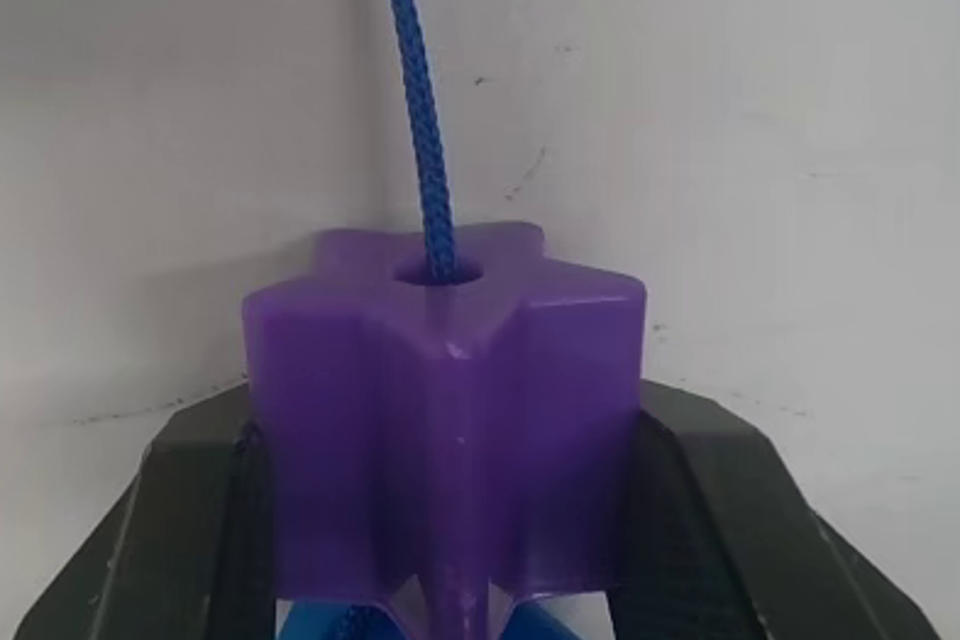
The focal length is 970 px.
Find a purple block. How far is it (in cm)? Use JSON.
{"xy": [448, 428], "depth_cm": 7.5}
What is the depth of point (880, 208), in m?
0.097
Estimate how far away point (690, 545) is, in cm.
7.0
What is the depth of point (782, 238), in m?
0.098
